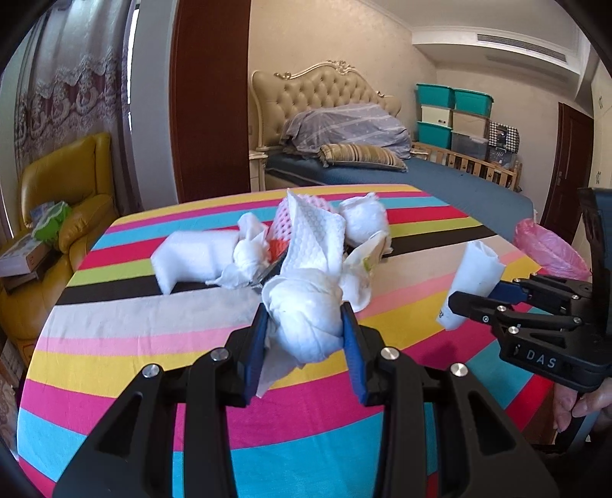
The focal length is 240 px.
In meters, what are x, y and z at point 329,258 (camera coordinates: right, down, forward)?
(0.013, 0.003, 0.135)

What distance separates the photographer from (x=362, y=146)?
1.353m

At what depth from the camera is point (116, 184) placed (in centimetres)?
118.8

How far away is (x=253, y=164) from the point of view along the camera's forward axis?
5.244 feet

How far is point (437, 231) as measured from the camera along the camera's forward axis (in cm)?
36.6

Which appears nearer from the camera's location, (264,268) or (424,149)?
(264,268)

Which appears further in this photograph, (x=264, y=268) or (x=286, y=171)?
(x=286, y=171)

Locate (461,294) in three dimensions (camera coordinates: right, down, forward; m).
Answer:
(0.111, 0.031, 0.142)

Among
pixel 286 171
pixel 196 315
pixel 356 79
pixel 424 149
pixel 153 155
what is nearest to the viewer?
pixel 196 315

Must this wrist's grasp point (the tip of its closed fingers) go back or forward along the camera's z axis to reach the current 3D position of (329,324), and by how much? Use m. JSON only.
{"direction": "back", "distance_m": 0.033}

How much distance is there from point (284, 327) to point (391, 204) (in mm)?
429

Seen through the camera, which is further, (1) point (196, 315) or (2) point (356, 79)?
(2) point (356, 79)

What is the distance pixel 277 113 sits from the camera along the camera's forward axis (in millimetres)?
1712

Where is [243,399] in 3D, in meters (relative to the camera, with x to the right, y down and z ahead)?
(-0.020, 0.046, 0.061)

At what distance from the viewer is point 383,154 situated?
4.364ft

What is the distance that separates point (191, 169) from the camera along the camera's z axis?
2.156 feet

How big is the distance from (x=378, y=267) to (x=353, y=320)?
0.621 ft

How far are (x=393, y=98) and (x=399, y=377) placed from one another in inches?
128.74

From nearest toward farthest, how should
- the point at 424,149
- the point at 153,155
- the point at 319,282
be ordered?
the point at 319,282 < the point at 153,155 < the point at 424,149

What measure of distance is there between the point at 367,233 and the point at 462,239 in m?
0.210

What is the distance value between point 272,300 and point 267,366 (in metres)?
0.031

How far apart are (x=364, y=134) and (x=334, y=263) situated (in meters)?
1.894

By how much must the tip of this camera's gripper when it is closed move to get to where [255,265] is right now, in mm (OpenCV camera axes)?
(-47, -23, 83)

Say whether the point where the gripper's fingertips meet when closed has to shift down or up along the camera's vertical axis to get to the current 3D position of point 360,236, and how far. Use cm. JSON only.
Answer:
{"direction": "up", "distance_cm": 5.4}

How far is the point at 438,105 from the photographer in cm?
248.2

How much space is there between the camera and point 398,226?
37.5cm

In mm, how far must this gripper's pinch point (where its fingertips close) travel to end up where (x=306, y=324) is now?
35
